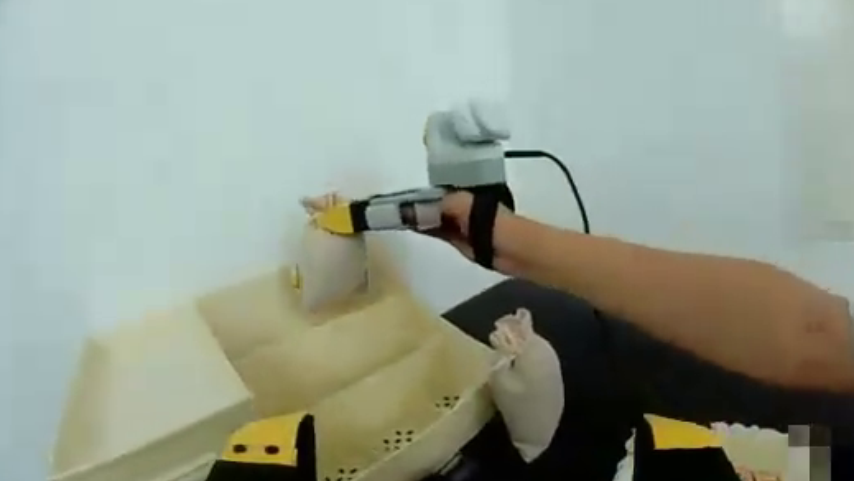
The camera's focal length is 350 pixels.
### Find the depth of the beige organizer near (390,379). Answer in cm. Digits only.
29.4

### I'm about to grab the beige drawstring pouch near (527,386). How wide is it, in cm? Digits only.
5.9

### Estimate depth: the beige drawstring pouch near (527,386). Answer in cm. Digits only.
25.6

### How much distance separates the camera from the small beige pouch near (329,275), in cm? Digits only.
30.6

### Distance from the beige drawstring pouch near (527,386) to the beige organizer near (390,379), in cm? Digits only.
12.1

